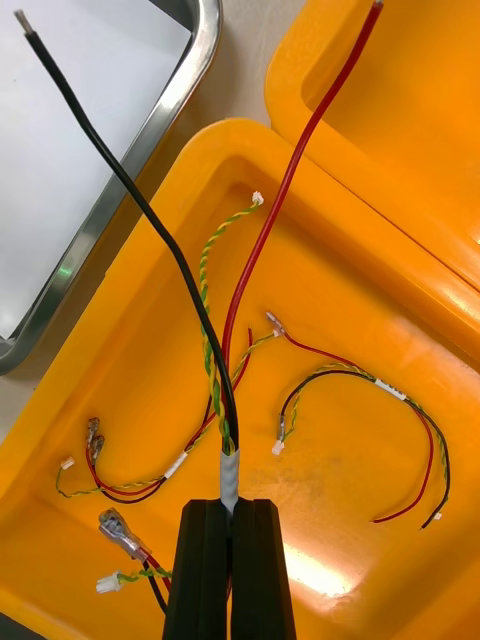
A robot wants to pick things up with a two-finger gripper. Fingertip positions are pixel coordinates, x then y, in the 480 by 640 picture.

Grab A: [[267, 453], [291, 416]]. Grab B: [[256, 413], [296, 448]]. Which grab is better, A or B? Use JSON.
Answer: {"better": "B", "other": "slips"}

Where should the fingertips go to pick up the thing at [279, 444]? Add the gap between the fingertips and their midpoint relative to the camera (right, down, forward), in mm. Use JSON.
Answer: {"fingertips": [[256, 425], [305, 432]], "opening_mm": 33, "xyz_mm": [33, 74, 265]}

